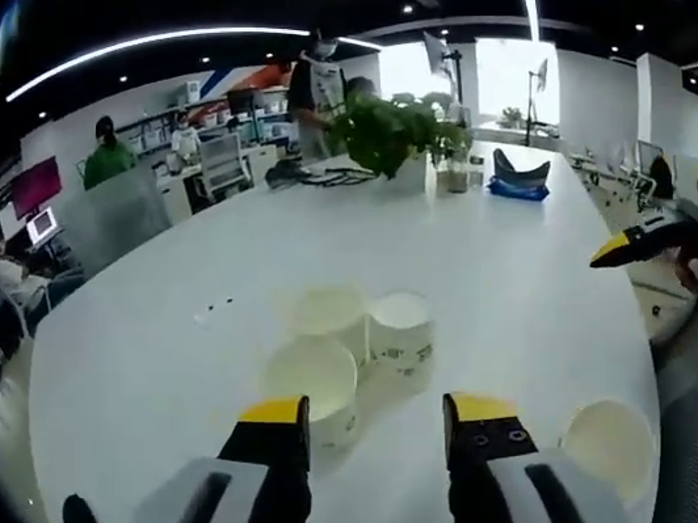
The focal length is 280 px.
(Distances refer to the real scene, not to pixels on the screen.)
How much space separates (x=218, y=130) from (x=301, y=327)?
16.733 ft

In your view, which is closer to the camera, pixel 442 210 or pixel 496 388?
pixel 496 388

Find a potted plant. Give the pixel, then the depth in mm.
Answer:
(394, 138), 625 mm

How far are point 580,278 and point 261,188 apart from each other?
103.7 centimetres

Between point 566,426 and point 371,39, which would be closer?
point 566,426

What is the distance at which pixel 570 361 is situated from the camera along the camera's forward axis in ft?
0.71

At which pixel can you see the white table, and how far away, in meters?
[213, 346], 0.321 meters

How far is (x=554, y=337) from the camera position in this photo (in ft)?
0.82

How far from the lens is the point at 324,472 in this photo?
17.9 centimetres

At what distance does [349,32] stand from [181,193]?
4.55m

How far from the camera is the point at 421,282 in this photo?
38.4 centimetres

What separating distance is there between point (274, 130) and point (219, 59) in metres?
1.97

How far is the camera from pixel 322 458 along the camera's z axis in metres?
0.19

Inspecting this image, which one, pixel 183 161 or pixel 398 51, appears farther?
pixel 398 51

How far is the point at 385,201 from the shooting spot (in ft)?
2.28

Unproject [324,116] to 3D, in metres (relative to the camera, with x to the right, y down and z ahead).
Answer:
(-0.145, -0.784, 1.352)

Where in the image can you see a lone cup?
[610, 446]

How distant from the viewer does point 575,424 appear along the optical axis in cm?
9.3

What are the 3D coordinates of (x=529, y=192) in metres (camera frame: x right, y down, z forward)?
(0.475, -0.190, 0.609)

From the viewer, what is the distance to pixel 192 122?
4024 millimetres
